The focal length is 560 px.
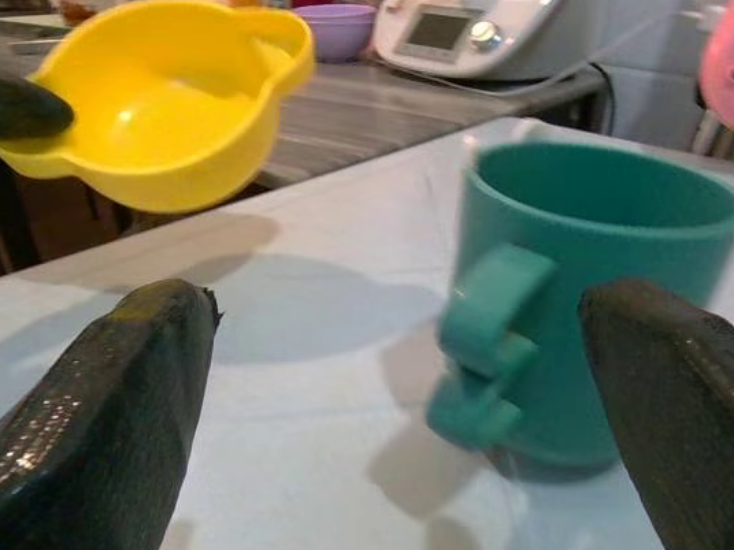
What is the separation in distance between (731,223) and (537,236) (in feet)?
0.165

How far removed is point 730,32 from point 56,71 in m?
0.469

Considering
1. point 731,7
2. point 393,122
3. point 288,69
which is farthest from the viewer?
point 393,122

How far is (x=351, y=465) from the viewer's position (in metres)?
0.184

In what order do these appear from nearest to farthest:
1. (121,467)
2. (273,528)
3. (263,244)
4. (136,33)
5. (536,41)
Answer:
(121,467)
(273,528)
(136,33)
(263,244)
(536,41)

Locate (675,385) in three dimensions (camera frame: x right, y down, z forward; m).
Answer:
(0.039, 0.014, 0.068)

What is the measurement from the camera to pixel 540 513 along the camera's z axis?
0.167 m

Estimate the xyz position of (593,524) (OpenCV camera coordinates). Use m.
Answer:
(0.068, 0.075, 0.163)

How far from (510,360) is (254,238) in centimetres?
22.6

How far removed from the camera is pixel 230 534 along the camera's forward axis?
0.531 feet

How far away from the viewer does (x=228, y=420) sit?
7.96 inches

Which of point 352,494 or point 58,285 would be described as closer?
point 352,494

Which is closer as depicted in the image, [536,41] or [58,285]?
[58,285]

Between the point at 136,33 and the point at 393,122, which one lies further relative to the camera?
the point at 393,122

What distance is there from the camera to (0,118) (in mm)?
202

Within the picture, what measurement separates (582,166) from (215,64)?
0.176 m

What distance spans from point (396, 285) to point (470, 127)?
35.2cm

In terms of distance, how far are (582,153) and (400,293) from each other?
0.387ft

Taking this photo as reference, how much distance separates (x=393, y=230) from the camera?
0.349 m

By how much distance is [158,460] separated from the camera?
73 millimetres

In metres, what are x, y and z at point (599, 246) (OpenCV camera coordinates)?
(0.055, -0.007, 0.130)

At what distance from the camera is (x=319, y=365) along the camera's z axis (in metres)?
0.230

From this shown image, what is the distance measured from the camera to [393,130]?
1.787ft
